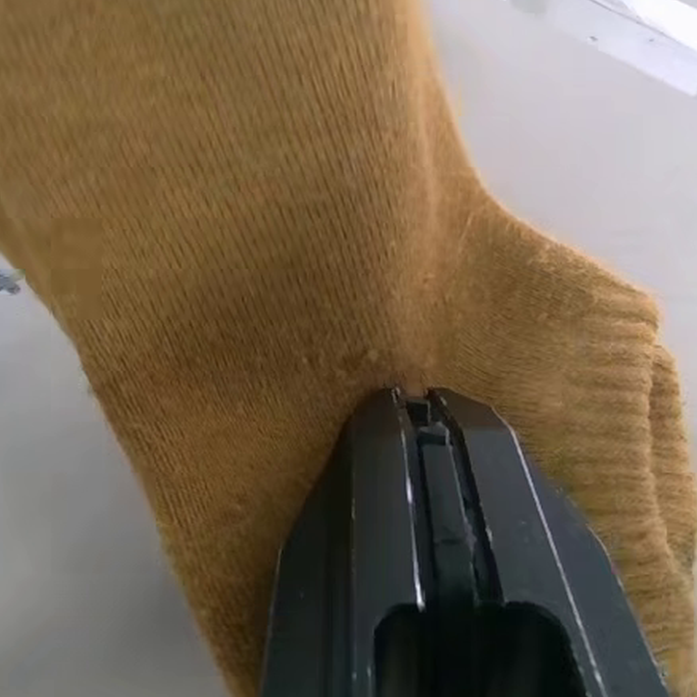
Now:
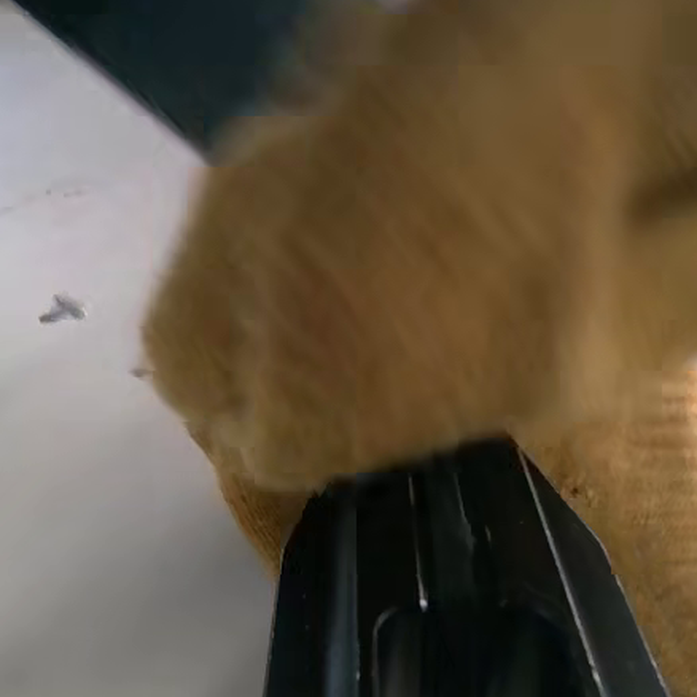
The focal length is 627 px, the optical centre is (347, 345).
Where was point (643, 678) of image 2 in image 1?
on the gripper
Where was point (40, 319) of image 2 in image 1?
out of view
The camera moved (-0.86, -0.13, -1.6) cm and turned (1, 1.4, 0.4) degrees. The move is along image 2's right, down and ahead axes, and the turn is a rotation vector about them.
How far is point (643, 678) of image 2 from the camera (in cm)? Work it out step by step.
Match in image 1: it moves with the camera, so can't triangulate
Depth: about 5.5 cm
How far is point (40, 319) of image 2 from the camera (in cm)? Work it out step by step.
Match in image 1: out of view, so can't triangulate
Depth: about 13.8 cm
